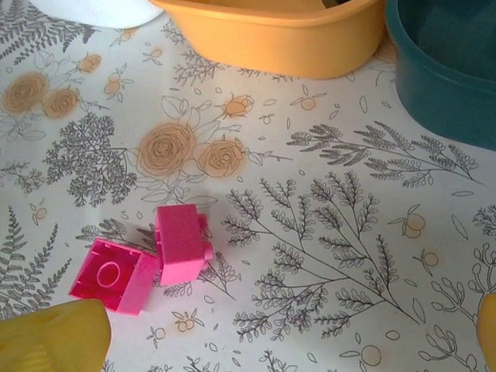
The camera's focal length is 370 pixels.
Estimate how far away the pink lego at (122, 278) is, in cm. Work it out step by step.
Physical span ≈ 3.8 cm
Opposite edges: (82, 264), (150, 289)
Span in pixels = √((150 - 82)² + (289 - 264)²) = 72 px
Distance = focal length × physical span / span in pixels = 370 × 3.8 / 72 = 19.5 cm
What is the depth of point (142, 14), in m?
0.286
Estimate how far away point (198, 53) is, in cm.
27.7
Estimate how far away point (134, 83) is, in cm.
27.7
